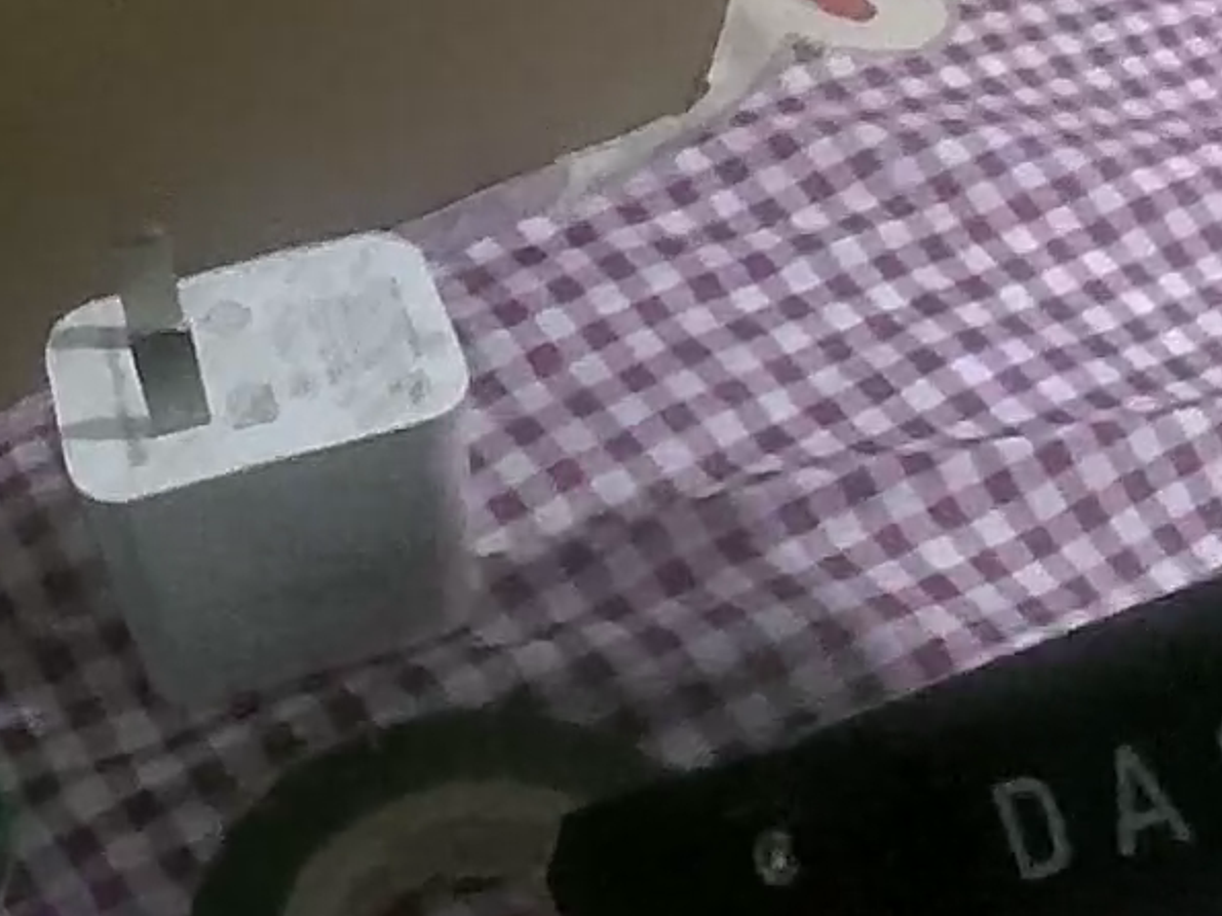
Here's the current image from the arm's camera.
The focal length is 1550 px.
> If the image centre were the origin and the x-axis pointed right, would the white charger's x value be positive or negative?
negative
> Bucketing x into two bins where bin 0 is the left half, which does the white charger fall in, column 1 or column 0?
column 0
